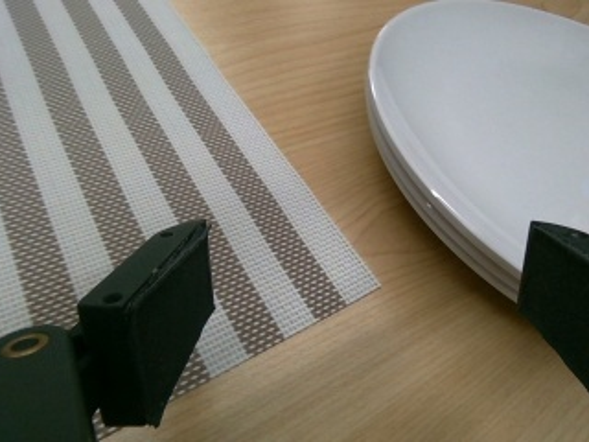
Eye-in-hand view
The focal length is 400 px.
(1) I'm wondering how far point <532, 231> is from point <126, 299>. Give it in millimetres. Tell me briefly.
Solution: Between point <126, 299> and point <532, 231>, the distance is 80 mm.
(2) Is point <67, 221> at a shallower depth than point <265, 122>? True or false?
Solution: True
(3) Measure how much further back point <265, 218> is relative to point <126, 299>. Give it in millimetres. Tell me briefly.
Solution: How much farther point <265, 218> is than point <126, 299> from the camera: 75 mm.
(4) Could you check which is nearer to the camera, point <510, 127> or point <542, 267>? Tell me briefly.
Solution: Between point <510, 127> and point <542, 267>, the one that comes first in depth is point <542, 267>.
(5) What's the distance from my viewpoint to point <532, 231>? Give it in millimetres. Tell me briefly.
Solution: Relative to the camera, point <532, 231> sits at a depth of 81 mm.
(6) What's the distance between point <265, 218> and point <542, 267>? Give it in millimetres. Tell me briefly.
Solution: The distance of point <265, 218> from point <542, 267> is about 87 mm.
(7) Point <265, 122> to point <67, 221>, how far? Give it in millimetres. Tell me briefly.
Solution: The actual distance between point <265, 122> and point <67, 221> is close to 82 mm.
